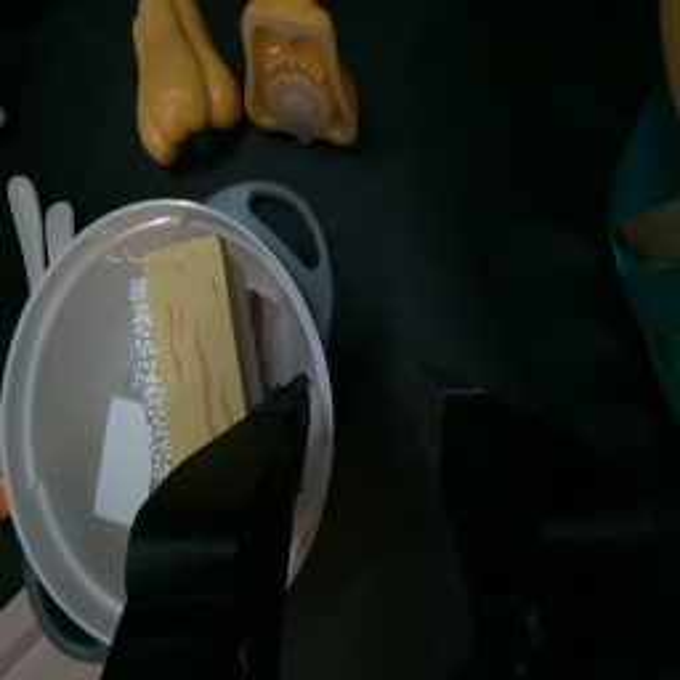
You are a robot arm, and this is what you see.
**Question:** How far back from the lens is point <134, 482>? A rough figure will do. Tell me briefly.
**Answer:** 16 cm from the camera.

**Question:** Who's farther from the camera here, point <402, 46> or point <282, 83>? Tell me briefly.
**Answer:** I think point <402, 46>.

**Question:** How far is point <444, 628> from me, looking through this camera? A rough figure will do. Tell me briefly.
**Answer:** Close to 19 cm.

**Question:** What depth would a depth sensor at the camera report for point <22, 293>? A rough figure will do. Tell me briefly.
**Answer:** Looks like 20 cm.

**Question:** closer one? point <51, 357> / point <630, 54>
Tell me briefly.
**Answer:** That would be point <51, 357>.

